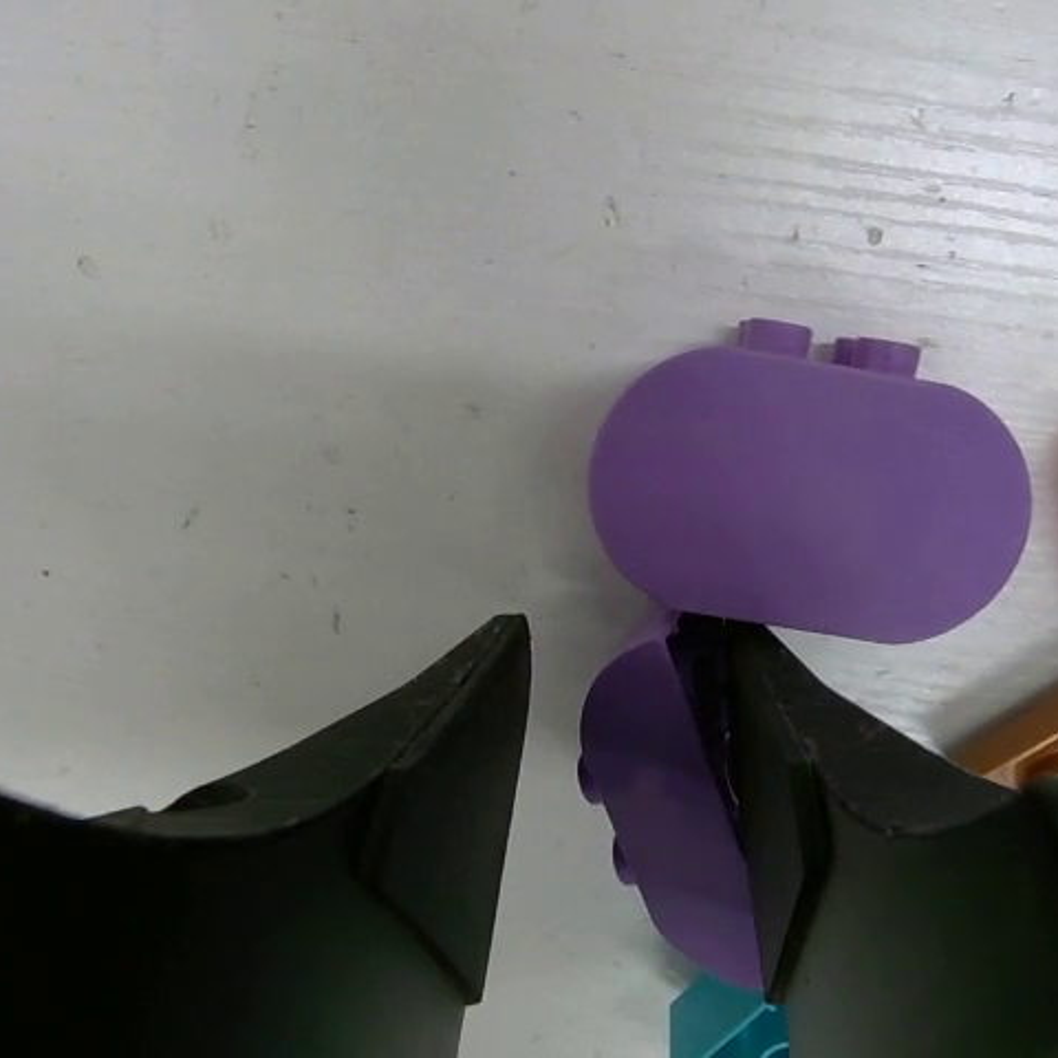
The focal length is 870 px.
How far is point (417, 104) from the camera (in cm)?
13.9
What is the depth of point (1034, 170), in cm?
14.0
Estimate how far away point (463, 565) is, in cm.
15.5
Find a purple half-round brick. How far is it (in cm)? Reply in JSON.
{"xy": [847, 497], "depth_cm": 12.5}
